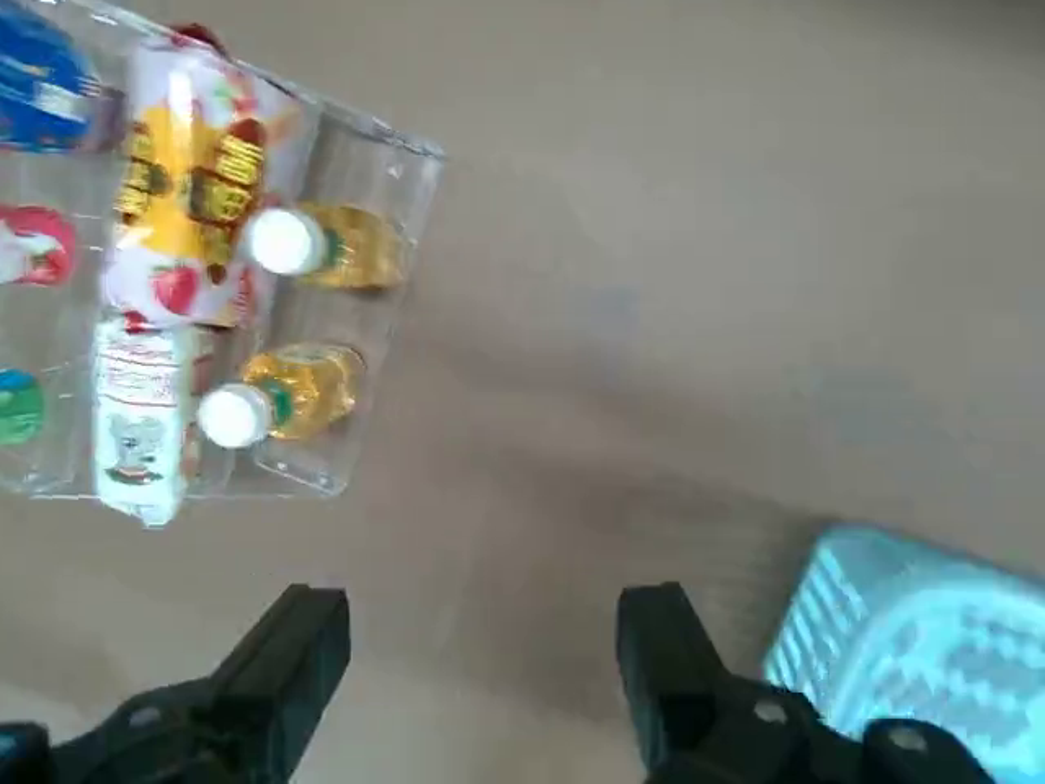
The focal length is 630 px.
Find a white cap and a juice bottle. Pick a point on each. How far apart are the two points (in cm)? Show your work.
White cap: pixel (234, 415), depth ~ 40.5 cm
Juice bottle: pixel (296, 391), depth ~ 45.5 cm
Offset in the image plane ~ 2.7 cm
Depth offset = 45.5 - 40.5 = 5.0 cm
Straight-line distance = sqrt(offset in the image plane**2 + depth offset**2) = sqrt(2.7**2 + 5.0**2) = 5.7 cm
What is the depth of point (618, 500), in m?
0.55
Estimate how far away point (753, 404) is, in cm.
52.4
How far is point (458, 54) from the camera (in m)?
0.50
